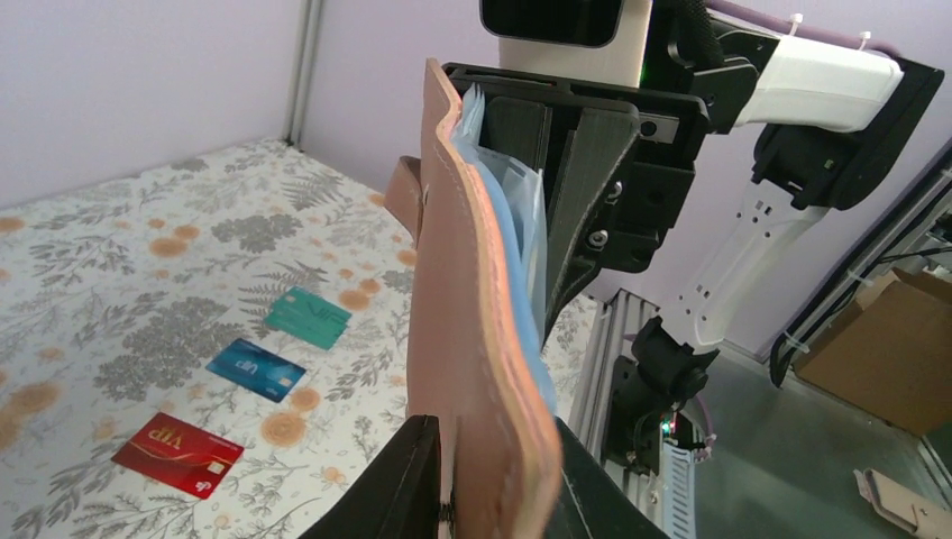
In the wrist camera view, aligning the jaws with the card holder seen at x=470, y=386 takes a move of 0.1 inches to the left and 0.7 inches up.
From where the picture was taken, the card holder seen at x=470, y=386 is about 3.2 inches away.
